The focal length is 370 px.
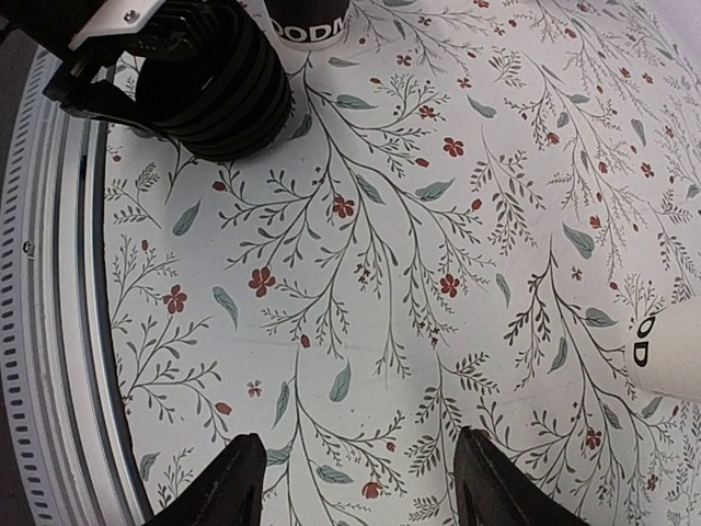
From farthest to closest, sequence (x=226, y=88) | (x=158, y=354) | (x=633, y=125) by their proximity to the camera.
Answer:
1. (x=633, y=125)
2. (x=158, y=354)
3. (x=226, y=88)

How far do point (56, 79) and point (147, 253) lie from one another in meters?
0.138

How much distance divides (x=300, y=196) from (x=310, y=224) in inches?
0.84

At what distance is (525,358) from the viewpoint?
228 millimetres

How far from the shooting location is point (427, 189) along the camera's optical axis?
255 mm

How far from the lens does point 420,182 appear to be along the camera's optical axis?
257mm

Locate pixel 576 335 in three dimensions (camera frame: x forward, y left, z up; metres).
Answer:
(0.231, -0.161, -0.054)

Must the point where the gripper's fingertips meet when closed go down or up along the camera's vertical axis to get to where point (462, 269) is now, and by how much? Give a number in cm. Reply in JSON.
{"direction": "up", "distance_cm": 4.7}

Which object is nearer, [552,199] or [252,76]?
[252,76]

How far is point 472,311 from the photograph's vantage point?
0.772ft

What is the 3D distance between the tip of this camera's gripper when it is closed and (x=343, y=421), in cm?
13.4

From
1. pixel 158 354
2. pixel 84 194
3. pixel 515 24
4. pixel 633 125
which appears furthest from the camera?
pixel 515 24

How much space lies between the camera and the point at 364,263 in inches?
9.53

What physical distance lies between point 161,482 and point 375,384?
16.6 cm

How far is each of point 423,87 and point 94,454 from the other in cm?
38.3

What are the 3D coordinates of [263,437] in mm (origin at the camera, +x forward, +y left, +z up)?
(214, 56, -112)

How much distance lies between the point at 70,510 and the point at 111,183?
10.58 inches

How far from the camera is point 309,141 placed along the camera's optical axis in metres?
0.263

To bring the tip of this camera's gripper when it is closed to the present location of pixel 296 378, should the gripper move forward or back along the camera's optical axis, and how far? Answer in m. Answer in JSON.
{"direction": "forward", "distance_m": 0.131}

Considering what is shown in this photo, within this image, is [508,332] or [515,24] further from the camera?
[515,24]

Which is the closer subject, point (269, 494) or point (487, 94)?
point (269, 494)

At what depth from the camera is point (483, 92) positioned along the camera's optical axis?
278 mm

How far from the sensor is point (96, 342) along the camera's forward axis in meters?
0.224

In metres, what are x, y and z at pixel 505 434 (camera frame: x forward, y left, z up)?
(0.215, -0.102, -0.116)

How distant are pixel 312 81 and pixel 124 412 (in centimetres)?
29.0

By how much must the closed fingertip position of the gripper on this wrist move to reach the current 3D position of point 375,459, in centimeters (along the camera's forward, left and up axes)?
(11.9, -1.3, -7.3)

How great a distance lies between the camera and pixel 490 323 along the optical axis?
233mm
